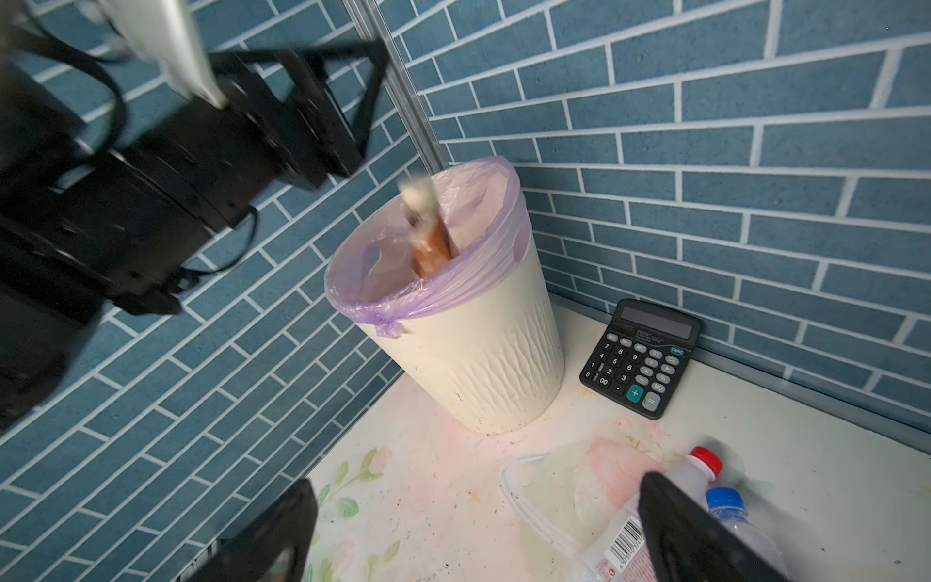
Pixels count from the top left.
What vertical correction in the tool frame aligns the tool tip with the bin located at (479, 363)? The up/down offset of the bin located at (479, 363) from the tool axis, in the tool frame, is 14.5 centimetres down.
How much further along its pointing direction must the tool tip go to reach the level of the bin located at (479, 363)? Along the tool axis, the bin located at (479, 363) sits beyond the tool tip by 25.6 centimetres.
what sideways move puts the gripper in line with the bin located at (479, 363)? The lateral offset of the bin located at (479, 363) from the gripper fingertips is 1.1 centimetres to the right.
